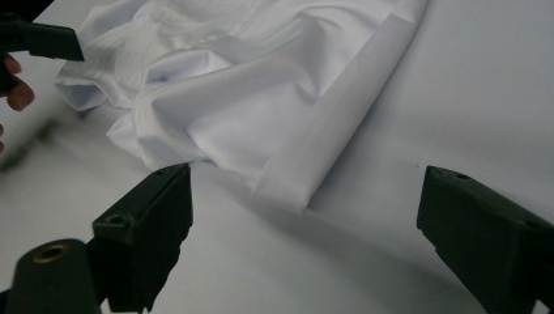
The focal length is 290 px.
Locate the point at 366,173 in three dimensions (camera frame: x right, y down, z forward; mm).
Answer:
(43, 8, 136)

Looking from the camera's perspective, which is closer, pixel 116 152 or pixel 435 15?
pixel 435 15

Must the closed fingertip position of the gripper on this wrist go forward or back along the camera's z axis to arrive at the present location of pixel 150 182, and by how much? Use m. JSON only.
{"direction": "back", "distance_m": 0.030}

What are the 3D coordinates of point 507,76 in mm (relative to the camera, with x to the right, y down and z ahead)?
(109, -38, 133)

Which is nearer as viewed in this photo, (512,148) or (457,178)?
(457,178)

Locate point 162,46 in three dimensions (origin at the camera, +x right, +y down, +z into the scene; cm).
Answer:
(-9.3, -9.0, 23.2)

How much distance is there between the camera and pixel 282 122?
163mm

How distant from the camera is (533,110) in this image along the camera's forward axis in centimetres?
12.2

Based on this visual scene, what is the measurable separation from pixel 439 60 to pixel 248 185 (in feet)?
0.400

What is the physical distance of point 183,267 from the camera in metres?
0.148

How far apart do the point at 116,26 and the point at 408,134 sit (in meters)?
0.286

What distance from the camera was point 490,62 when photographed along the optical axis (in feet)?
0.458

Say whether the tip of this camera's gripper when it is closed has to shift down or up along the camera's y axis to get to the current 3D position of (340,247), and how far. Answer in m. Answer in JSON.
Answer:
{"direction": "down", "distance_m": 0.033}

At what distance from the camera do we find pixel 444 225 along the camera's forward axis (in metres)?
0.076

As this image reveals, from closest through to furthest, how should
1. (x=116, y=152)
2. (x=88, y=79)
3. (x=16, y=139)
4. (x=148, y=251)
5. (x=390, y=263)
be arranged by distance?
(x=148, y=251)
(x=390, y=263)
(x=116, y=152)
(x=88, y=79)
(x=16, y=139)

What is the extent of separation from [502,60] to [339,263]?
126mm

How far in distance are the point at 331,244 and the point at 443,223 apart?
2.31 inches

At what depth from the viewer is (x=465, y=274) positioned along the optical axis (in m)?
0.069

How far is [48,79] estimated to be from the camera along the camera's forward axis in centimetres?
32.5

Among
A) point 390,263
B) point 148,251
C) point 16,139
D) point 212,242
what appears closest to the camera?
point 148,251

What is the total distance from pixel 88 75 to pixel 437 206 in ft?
0.943

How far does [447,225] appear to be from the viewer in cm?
7.5

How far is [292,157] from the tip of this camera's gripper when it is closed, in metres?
0.015

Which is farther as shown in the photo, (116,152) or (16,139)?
(16,139)

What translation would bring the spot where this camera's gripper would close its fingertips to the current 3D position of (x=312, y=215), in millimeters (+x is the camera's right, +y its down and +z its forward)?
(9, 21, 24)

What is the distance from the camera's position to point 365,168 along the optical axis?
5.42 inches
